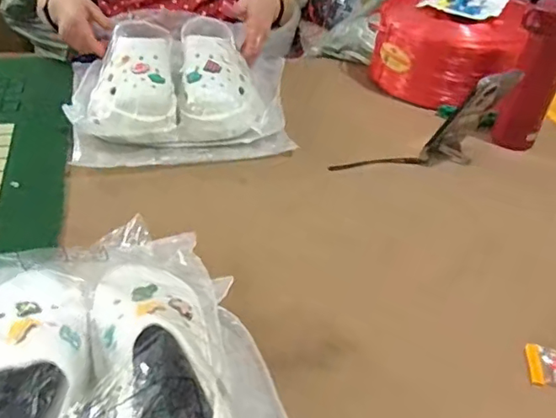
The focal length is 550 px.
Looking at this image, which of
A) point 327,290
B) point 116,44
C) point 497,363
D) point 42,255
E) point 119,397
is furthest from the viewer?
point 116,44

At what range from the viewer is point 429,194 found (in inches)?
29.95

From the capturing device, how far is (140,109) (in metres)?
0.75

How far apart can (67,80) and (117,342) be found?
62.1cm

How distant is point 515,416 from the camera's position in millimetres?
533

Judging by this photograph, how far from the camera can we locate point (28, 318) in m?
0.45

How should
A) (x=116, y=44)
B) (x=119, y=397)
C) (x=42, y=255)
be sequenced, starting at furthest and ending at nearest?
(x=116, y=44)
(x=42, y=255)
(x=119, y=397)

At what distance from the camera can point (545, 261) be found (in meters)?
0.68

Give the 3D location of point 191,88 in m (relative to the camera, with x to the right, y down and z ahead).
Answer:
(-0.124, -0.172, 0.780)

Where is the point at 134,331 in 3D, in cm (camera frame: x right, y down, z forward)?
(-11.3, 9.6, 42.7)

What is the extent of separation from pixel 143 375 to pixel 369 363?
26.0cm

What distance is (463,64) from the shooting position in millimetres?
936

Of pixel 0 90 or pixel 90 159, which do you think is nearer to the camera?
pixel 90 159

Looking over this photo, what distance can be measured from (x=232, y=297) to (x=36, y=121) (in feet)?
1.39

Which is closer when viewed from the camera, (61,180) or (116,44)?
(61,180)

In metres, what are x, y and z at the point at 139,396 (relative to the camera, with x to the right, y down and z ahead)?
(-0.095, 0.128, 0.374)

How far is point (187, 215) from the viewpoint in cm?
67.9

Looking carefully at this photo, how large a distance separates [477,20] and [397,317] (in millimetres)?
573

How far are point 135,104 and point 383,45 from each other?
1.409 feet

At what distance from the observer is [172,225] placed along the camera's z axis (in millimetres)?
659

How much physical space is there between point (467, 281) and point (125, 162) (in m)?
0.47

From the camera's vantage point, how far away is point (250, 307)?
1.900 ft

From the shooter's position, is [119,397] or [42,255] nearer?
[119,397]
